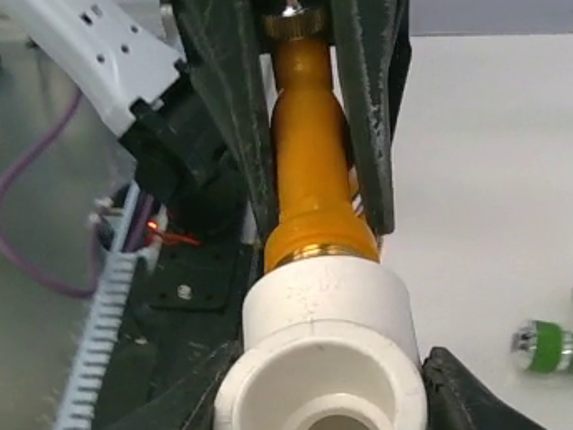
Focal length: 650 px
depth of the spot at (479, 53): 0.674 m
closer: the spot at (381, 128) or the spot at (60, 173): The spot at (381, 128)
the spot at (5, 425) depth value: 0.503 m
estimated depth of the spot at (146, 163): 0.489 m
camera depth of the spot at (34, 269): 0.588 m
